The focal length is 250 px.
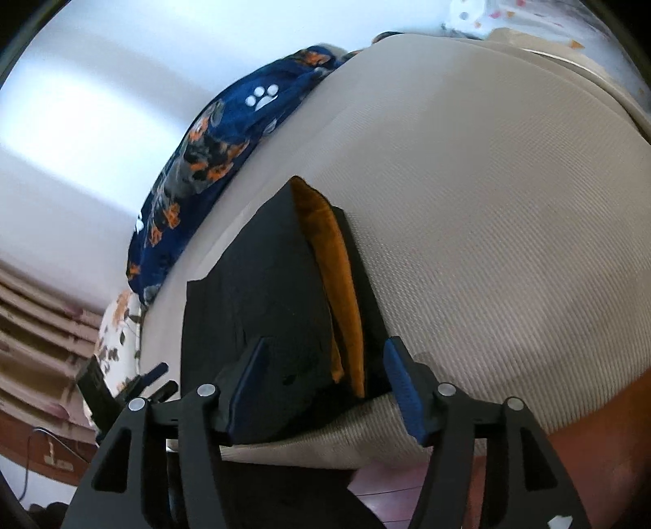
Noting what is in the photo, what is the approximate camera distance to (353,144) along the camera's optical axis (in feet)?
0.85

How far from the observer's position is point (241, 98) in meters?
0.41

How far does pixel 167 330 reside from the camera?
1.630 feet

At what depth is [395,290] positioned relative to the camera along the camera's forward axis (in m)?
0.17

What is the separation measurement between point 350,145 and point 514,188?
0.19 m

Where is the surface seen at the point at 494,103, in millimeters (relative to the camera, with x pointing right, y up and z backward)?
(160, 162, -151)

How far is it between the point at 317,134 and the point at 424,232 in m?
0.25

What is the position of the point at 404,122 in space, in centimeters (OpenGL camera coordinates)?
(8.5, 16.3, -21.9)

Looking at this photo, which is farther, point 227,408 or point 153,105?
point 153,105

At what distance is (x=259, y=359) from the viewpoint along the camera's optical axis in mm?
101

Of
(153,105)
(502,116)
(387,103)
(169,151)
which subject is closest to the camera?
(502,116)

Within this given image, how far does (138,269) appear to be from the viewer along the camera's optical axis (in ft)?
2.26

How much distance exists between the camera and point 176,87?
1.322ft

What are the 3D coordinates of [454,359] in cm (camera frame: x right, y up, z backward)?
(7.7, -5.0, -12.9)

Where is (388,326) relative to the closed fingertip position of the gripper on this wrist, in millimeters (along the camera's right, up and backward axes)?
(43, 2, -36)

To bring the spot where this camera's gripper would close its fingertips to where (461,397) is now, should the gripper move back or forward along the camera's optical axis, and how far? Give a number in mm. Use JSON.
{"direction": "back", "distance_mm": 59}

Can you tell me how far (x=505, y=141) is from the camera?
0.14 m

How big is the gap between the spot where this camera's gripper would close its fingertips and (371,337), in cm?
4.5

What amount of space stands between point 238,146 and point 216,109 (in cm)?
10.9

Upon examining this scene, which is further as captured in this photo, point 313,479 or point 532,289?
point 313,479

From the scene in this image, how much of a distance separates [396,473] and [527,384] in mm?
98

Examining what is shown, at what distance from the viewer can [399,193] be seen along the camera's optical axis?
7.75 inches

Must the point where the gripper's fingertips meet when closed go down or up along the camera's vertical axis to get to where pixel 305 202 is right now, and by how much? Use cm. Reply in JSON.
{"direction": "up", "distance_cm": 9.7}

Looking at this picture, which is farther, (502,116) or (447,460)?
(502,116)

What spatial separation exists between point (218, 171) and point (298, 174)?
0.908 feet

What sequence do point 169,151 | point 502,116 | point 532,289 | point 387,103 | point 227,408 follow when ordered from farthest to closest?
point 169,151 > point 387,103 > point 502,116 > point 532,289 > point 227,408

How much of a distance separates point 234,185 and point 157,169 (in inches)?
13.02
